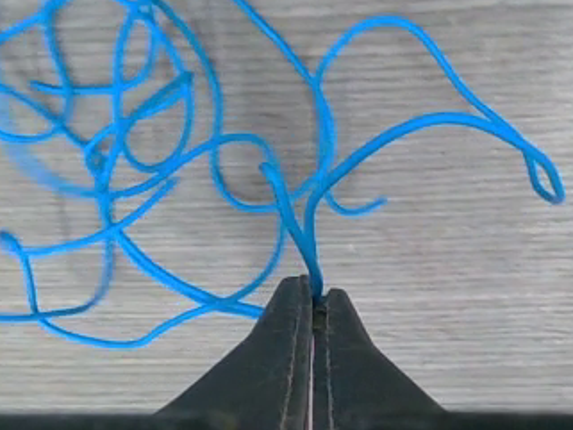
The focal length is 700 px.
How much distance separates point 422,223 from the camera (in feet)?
0.665

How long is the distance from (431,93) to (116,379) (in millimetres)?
132

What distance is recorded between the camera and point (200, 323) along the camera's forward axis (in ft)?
0.715

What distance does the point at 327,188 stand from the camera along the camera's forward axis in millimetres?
202

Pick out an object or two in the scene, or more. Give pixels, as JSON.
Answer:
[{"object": "blue cable", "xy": [307, 247]}]

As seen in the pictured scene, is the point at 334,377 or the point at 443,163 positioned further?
the point at 443,163

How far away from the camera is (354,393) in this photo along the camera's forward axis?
8.7 centimetres

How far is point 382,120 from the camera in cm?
19.6

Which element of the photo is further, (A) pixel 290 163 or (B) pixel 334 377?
(A) pixel 290 163

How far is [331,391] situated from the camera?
0.291 feet

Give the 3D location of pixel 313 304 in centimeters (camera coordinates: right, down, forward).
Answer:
(0.5, 1.7, 13.1)

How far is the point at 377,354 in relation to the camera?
103 mm

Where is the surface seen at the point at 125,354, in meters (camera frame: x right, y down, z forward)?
(-0.050, 0.044, 0.223)

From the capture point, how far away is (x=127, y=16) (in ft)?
0.641

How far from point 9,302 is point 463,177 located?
144mm

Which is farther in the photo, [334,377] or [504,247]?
[504,247]

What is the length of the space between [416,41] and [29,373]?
15.9 centimetres

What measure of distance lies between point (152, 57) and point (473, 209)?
10.1cm
